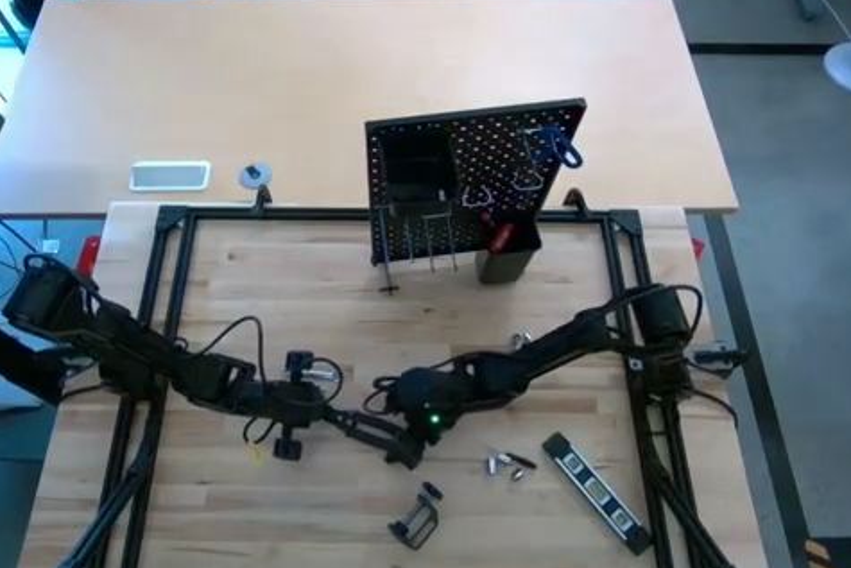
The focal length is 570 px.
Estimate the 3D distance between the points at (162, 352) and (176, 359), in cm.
2.7
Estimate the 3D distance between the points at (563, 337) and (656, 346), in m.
0.110
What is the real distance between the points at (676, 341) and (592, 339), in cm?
9.6
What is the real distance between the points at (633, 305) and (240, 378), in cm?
55.5
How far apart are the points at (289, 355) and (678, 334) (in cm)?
60.0
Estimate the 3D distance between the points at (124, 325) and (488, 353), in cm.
49.5
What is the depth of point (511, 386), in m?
0.828
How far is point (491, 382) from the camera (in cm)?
82.4
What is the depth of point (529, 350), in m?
0.784
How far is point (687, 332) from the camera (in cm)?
68.2
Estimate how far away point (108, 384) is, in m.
0.916
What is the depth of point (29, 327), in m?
0.667
